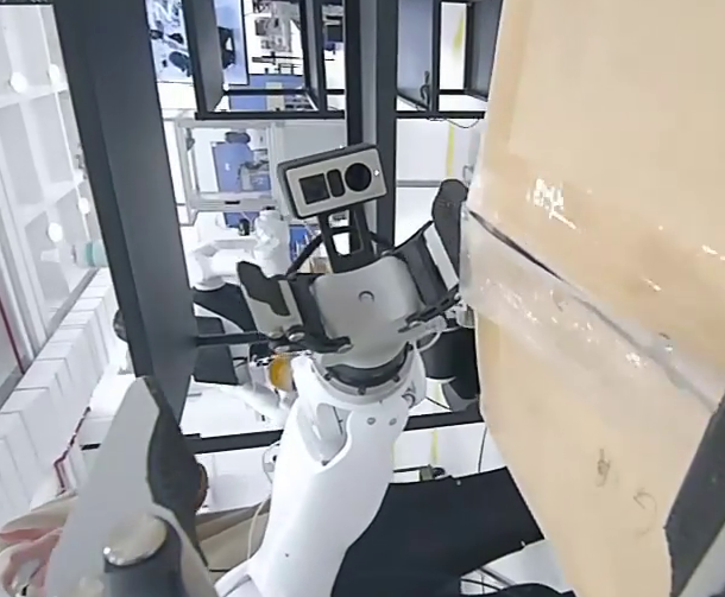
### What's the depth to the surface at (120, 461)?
Approximately 0.100 metres.

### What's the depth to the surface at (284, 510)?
Approximately 0.518 metres.

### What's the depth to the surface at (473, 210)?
Approximately 0.291 metres.

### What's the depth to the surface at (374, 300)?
Approximately 0.324 metres.

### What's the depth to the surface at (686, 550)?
Approximately 0.079 metres.

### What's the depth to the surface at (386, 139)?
Approximately 0.732 metres.

